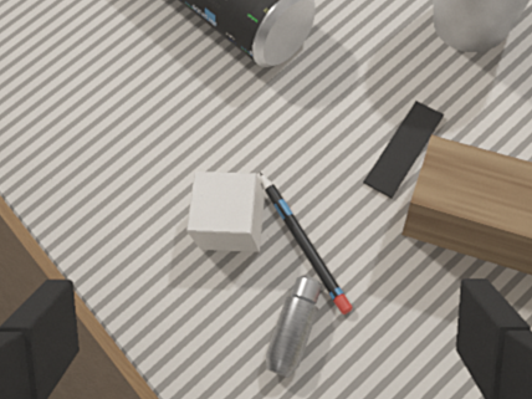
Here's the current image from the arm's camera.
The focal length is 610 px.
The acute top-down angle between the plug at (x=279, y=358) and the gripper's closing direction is 70°.
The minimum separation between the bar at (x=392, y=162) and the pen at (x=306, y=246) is 1.8 in.
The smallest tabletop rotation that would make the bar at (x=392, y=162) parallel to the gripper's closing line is 57°.
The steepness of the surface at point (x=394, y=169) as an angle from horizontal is 0°.
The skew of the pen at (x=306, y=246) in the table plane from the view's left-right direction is 60°.
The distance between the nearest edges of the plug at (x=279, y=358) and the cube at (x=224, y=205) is 1.1 in.
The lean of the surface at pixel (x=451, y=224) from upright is 0°.
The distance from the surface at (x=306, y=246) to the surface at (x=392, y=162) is 2.9 in.
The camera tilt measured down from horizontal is 67°.
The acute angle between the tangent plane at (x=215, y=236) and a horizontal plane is 88°.
